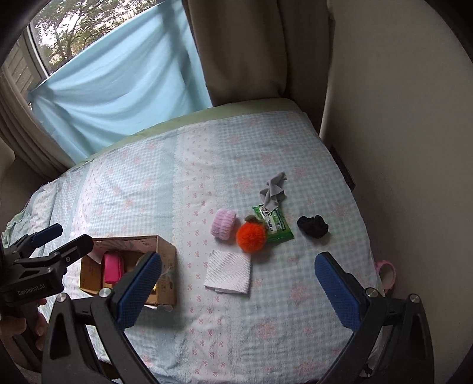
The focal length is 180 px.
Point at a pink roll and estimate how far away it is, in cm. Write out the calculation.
Position in the image: (223, 222)
Edges: (218, 238), (228, 209)
Apparent size = √((228 − 218)² + (238 − 209)²) = 31 px
Physical size ≈ 8.0 cm
Depth = focal length × physical size ÷ apparent size = 180 × 8.0 ÷ 31 = 46.5 cm
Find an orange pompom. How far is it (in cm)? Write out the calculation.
Position in the image: (250, 236)
Edges: (249, 253), (252, 221)
Apparent size = √((252 − 249)² + (253 − 221)²) = 32 px
Physical size ≈ 7.6 cm
Depth = focal length × physical size ÷ apparent size = 180 × 7.6 ÷ 32 = 42.8 cm
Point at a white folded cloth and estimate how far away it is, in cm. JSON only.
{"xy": [229, 272], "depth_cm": 43.0}
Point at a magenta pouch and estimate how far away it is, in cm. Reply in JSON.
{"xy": [111, 267], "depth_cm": 43.4}
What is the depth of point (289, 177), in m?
0.53
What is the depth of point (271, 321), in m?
0.35
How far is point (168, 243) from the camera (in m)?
0.45
